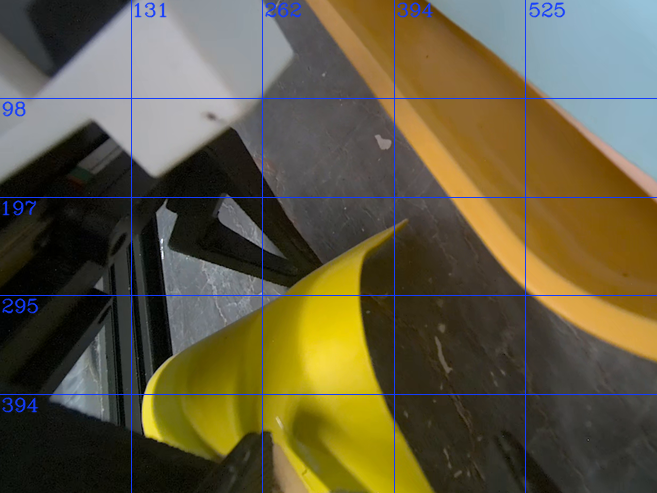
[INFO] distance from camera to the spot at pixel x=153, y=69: 6 centimetres.
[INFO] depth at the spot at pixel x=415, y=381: 14 centimetres.
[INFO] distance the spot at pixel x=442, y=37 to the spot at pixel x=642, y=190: 10 centimetres.
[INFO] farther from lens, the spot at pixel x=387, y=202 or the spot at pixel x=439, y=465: The spot at pixel x=387, y=202.
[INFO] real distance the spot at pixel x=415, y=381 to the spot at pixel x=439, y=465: 3 centimetres.
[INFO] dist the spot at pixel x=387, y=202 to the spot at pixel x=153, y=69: 12 centimetres.
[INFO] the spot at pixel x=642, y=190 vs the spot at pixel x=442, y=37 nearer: The spot at pixel x=642, y=190.
